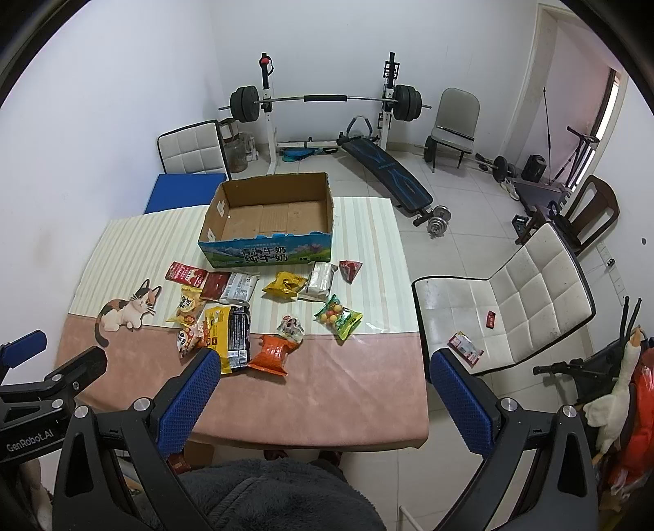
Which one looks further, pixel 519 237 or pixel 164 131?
pixel 519 237

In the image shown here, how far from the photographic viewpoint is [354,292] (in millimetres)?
645

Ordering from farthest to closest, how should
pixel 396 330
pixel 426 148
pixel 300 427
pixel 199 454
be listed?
pixel 426 148 > pixel 199 454 > pixel 396 330 > pixel 300 427

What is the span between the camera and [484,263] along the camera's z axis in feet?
4.98

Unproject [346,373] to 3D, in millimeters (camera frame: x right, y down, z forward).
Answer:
(39, 218, 539)

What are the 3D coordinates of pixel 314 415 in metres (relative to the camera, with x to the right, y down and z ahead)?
(-0.031, 0.298, 0.486)

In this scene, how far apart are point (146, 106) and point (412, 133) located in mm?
2212

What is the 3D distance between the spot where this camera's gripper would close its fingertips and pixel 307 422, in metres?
0.45

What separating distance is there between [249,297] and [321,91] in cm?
195.0

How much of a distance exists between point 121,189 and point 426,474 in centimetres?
200.2

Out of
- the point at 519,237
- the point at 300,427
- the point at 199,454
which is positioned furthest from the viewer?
the point at 519,237

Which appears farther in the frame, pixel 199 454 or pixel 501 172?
pixel 501 172

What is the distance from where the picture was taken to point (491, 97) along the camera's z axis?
4.956ft

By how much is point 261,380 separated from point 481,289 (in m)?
0.92

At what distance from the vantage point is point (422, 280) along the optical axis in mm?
956

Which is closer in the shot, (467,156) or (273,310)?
(273,310)

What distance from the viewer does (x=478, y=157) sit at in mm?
2099

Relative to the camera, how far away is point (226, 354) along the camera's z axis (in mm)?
522

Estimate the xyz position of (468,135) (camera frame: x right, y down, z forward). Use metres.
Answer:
(1.213, -1.231, 1.717)

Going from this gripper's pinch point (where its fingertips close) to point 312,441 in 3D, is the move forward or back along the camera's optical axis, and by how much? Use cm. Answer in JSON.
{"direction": "forward", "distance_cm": 32.2}

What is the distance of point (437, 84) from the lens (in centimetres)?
154.8

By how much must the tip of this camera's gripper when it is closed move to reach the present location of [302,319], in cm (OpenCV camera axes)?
(-6.6, 6.7, 47.2)

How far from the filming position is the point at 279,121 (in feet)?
6.48

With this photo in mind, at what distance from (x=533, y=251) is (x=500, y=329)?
14.10 inches

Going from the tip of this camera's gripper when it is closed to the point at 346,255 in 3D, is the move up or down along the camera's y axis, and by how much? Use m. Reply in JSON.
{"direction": "up", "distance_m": 0.093}

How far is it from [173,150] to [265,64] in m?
0.95

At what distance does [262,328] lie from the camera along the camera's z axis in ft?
1.93
